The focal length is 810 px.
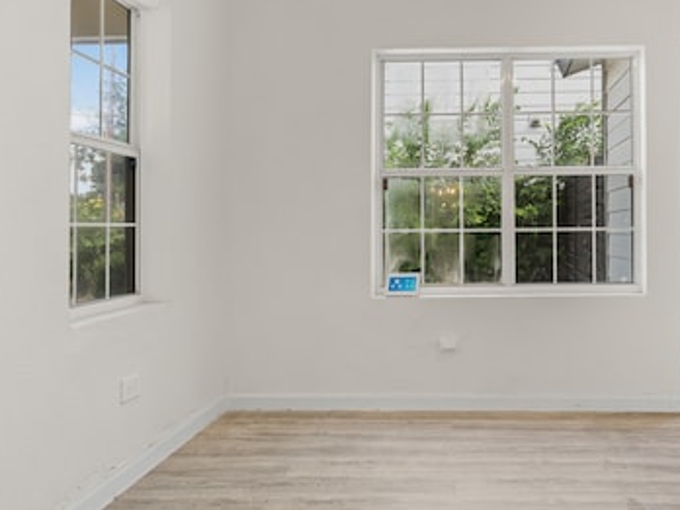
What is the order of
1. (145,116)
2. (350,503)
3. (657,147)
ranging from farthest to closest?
(657,147) → (145,116) → (350,503)

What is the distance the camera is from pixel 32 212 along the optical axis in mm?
2742

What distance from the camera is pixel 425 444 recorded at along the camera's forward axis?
4163 mm

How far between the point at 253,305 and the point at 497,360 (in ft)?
5.01

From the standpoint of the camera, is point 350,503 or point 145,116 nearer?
point 350,503

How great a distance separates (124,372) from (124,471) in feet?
1.35

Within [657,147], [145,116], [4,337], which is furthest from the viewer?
[657,147]

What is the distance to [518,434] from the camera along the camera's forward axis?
4.33 m

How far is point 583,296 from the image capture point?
15.9ft

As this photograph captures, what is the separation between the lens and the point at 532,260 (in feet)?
16.7

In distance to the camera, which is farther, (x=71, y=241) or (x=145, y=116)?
(x=145, y=116)

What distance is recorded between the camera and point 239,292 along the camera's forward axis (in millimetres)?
5038

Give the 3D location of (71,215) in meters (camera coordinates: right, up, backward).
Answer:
(-1.08, 0.16, -3.34)

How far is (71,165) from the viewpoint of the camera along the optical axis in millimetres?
3292

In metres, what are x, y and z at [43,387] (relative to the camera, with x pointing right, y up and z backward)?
(-1.00, -0.45, -2.83)

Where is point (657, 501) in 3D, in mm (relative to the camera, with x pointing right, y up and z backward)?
(1267, -981, -3223)

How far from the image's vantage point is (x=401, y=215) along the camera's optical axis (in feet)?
16.8

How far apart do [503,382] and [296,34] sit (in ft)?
8.10

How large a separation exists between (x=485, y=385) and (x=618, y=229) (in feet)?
4.18

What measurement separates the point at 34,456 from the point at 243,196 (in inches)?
98.2

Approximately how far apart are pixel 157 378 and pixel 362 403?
1.50 m

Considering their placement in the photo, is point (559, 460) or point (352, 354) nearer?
point (559, 460)

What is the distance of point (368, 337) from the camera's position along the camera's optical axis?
4994mm
